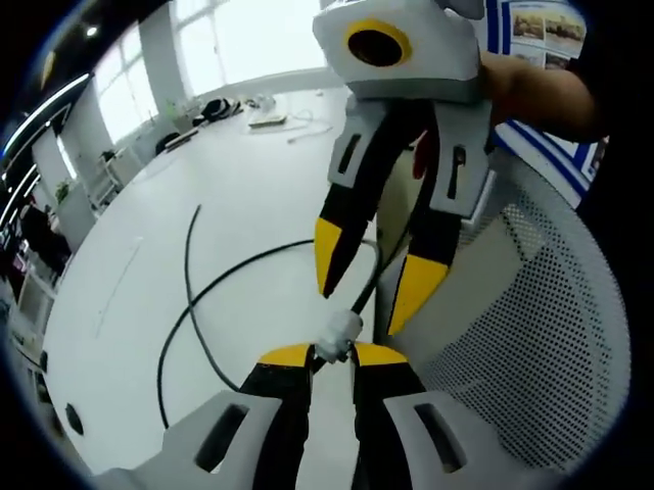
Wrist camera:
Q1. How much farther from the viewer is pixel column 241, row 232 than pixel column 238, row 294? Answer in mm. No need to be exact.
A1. 85 millimetres, approximately.

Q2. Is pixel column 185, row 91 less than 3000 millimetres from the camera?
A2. yes

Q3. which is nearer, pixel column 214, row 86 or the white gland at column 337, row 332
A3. The white gland at column 337, row 332 sits closer.

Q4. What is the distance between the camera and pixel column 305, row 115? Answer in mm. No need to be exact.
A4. About 861 millimetres from the camera.

